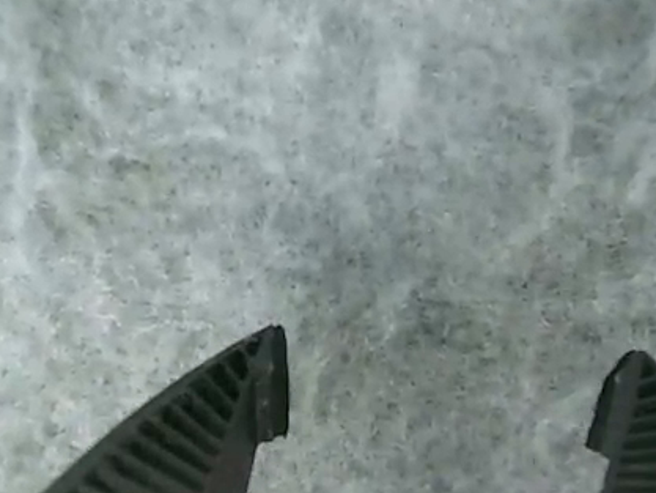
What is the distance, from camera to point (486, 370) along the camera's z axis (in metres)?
0.145

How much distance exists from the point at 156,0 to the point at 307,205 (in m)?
0.047

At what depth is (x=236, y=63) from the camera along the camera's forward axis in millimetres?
134

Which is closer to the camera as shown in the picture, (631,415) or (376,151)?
(631,415)

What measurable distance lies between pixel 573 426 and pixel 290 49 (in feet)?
0.311

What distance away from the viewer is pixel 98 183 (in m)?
0.136

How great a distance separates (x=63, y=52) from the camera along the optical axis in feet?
0.433

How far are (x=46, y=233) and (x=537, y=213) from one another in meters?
0.096

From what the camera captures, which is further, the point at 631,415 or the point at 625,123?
the point at 625,123

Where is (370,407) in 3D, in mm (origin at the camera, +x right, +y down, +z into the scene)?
(9, 32, 145)

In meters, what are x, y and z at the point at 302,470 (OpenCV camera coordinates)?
(-0.005, 0.045, 0.145)

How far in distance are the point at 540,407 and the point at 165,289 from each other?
0.079 m

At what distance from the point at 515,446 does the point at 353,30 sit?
89mm

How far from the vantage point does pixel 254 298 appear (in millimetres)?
140

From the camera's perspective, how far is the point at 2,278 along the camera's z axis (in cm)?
13.7

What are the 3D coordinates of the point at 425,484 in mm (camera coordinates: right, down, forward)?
(20, 49, 148)

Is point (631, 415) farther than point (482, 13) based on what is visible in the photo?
No

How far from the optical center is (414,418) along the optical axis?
0.146 m

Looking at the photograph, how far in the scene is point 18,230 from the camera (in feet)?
0.446

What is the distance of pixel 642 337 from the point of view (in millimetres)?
147

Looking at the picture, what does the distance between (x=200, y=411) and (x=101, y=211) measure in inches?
2.02
